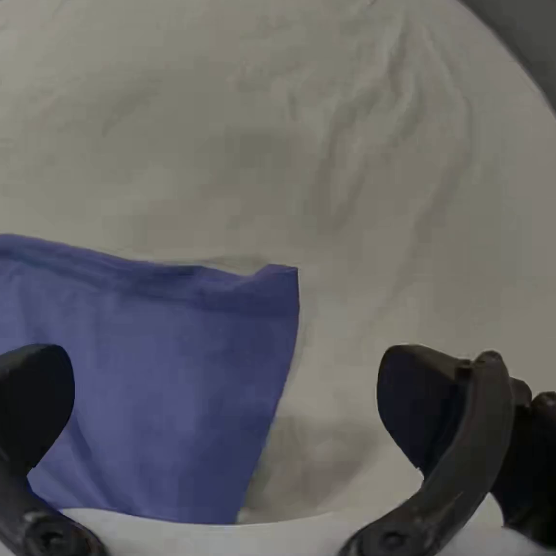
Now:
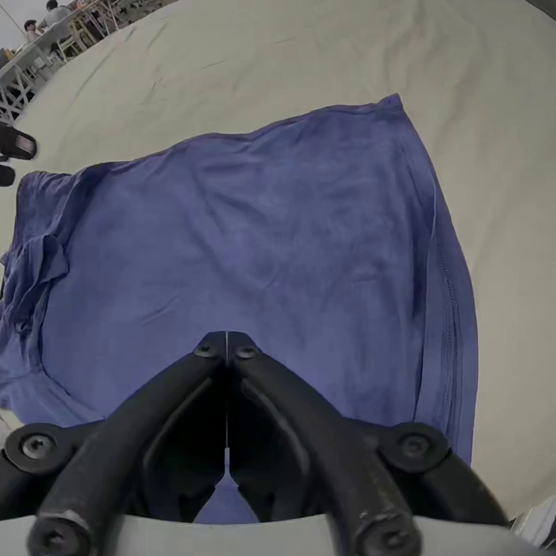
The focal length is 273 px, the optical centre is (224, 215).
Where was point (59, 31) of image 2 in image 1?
out of view
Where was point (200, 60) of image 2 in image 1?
[81, 61]
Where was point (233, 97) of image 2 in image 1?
[89, 158]
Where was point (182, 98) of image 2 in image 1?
[36, 133]
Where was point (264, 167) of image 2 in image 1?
[98, 326]
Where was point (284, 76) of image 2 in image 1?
[168, 135]
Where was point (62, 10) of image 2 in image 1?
out of view
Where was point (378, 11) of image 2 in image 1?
[345, 36]
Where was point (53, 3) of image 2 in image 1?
out of view
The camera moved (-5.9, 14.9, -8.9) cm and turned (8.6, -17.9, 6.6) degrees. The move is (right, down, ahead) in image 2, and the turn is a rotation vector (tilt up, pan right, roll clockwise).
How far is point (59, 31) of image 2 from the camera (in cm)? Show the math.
Same point in image 1: out of view, so can't triangulate
Estimated depth ≈ 198.0 cm
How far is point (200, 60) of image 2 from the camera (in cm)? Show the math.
Same point in image 1: (81, 61)
Lens distortion: too large to triangulate
Estimated depth ≈ 44.3 cm
